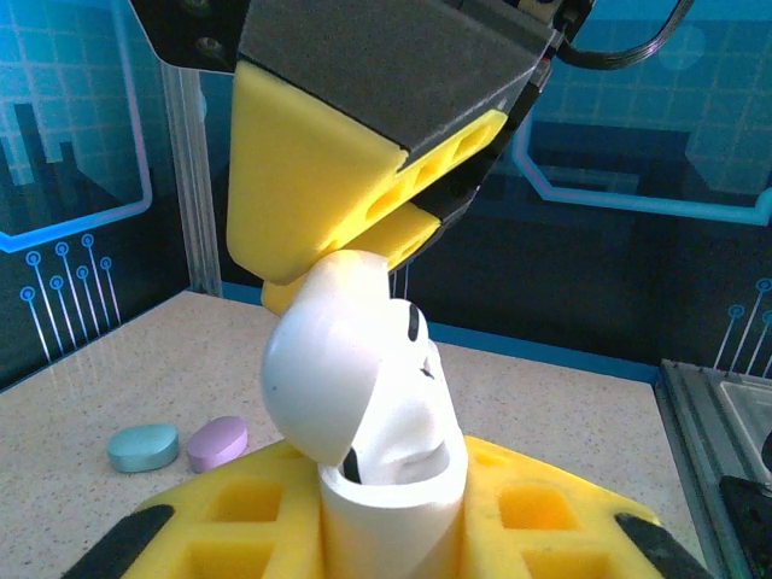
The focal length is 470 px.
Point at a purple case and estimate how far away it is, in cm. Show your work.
Location: (217, 443)
Edge pixels: (187, 455), (247, 428)
Apparent span = √((247 - 187)² + (455 - 428)²) = 66 px
True span ≈ 5.6 cm
Depth = focal length × true span / apparent span = 470 × 5.6 / 66 = 39.9 cm
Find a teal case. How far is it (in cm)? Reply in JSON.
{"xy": [142, 446], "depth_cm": 41.9}
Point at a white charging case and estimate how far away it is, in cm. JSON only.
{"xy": [392, 483], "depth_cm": 6.3}
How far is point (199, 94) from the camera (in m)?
0.70
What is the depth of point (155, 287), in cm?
73.9
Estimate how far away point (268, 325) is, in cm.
67.7
